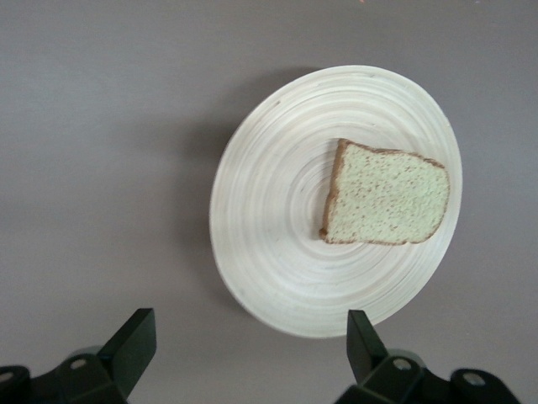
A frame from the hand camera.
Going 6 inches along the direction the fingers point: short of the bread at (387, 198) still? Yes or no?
yes
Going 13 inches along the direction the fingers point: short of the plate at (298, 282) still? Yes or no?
no
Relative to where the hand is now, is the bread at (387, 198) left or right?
right
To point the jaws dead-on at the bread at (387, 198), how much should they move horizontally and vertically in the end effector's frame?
right by 14.3 centimetres / up by 5.2 centimetres
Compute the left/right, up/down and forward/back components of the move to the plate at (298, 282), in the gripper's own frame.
right by 4.1 centimetres / down by 4.7 centimetres / forward by 21.4 centimetres
